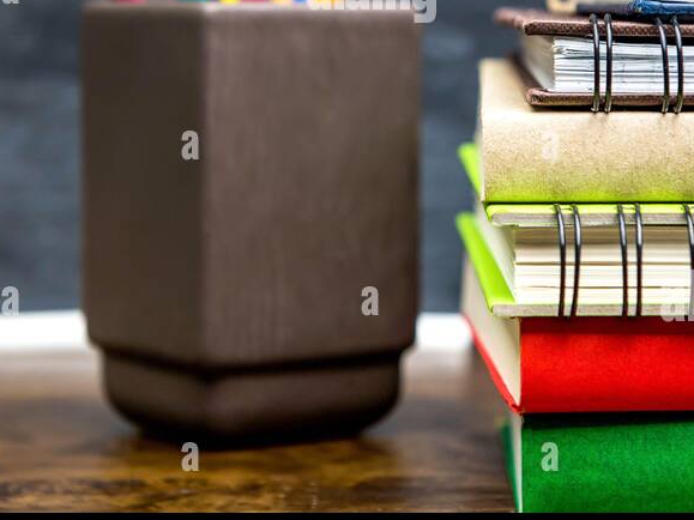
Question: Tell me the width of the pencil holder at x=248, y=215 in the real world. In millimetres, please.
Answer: 84 mm

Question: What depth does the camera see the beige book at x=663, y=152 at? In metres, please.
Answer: 0.515 m

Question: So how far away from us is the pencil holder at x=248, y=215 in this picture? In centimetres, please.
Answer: 57.3 cm

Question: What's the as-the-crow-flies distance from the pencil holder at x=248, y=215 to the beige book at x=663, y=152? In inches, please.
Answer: 4.5 in

